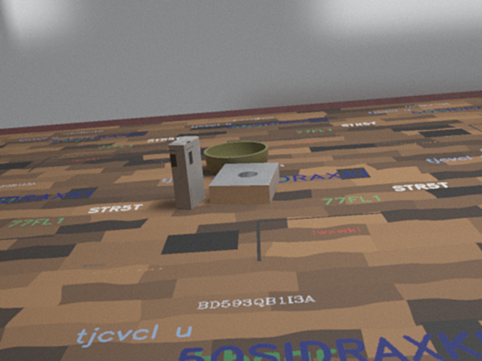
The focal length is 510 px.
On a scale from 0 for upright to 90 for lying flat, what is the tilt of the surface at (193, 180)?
0 degrees.

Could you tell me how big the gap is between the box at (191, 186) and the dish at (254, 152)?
2.6 inches.

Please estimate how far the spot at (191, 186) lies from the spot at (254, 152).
6.6 inches.

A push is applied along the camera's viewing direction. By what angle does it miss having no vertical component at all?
18 degrees.

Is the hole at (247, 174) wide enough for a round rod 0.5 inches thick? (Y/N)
Y.

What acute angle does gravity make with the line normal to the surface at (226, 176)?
0 degrees.

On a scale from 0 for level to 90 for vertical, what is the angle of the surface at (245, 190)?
90 degrees.

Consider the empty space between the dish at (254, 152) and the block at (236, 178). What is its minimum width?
0.3 inches.

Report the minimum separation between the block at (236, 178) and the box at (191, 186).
0.4 inches.

